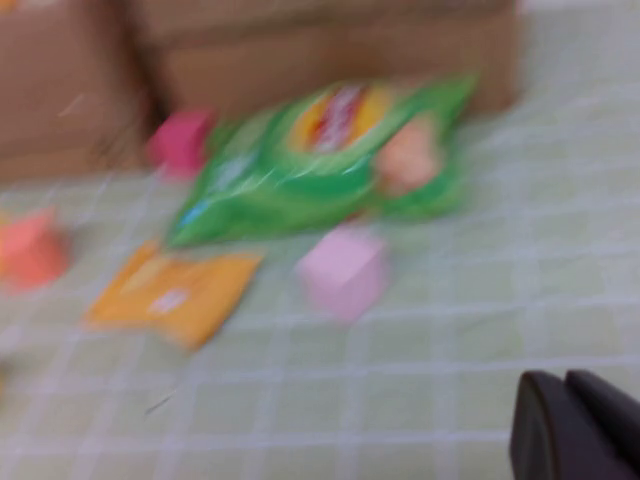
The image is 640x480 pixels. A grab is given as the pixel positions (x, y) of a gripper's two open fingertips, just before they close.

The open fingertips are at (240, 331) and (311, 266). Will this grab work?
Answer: No

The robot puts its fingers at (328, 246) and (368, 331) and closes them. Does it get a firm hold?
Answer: Yes

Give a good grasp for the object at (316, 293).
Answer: [[294, 268], [390, 322]]

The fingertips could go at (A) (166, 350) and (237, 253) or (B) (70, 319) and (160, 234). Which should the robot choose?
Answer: A

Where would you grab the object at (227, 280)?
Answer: [[134, 344], [200, 258]]

